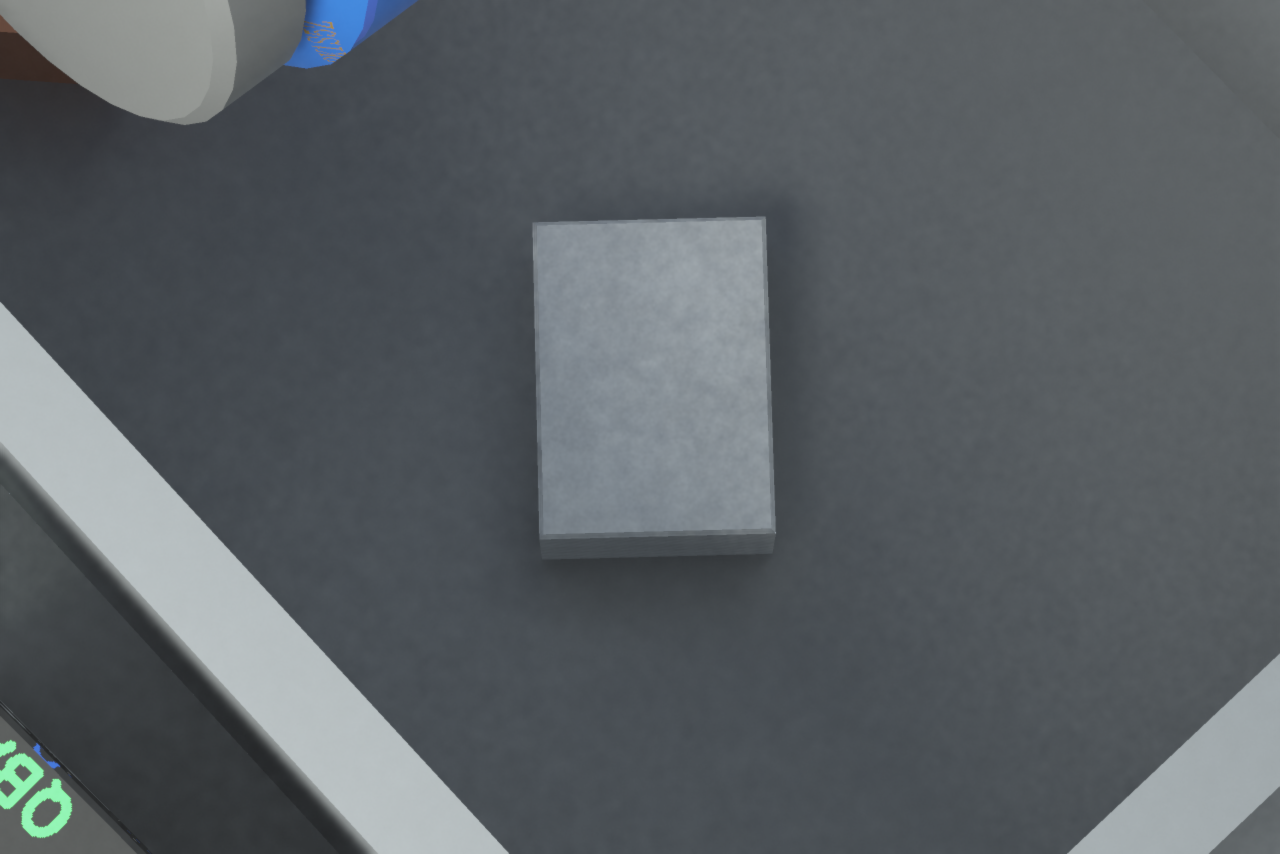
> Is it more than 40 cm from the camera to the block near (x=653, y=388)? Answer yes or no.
Yes
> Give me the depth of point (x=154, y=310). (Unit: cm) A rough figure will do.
74 cm
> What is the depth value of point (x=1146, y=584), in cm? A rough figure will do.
73 cm
